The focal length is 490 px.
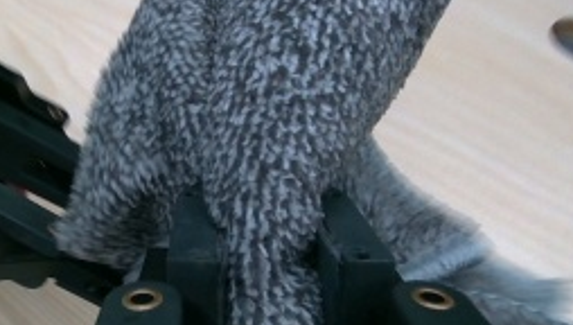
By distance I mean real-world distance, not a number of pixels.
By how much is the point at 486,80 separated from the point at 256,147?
0.310 meters

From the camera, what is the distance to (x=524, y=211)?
0.981ft

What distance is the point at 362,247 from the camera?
7.8cm

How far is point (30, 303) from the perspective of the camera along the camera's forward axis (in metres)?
0.217

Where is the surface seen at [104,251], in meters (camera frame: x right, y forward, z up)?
(-0.043, 0.110, -0.021)

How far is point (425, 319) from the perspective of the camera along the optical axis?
6.7 cm

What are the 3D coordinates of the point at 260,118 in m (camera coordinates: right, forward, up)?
(-0.005, 0.084, 0.007)

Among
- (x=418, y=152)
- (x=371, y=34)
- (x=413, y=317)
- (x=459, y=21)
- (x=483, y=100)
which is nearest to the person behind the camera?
(x=413, y=317)

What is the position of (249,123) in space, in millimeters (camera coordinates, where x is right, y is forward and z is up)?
(-7, 84, 7)

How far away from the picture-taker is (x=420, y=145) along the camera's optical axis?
1.028 ft

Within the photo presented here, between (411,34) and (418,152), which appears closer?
(411,34)

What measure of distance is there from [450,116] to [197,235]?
281mm

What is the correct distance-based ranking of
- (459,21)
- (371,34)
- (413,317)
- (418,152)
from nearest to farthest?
1. (413,317)
2. (371,34)
3. (418,152)
4. (459,21)

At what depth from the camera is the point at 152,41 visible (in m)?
0.096

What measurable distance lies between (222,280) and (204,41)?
0.047 m

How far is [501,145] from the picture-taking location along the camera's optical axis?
32.5 cm

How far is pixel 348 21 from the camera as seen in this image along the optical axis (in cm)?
8.7

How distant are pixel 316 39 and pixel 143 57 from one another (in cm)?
3.5

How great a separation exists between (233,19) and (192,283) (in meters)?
0.049

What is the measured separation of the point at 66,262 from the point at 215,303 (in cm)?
6.7

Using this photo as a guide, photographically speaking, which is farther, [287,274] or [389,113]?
[389,113]

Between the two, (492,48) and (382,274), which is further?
(492,48)

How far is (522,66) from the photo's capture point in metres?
0.370
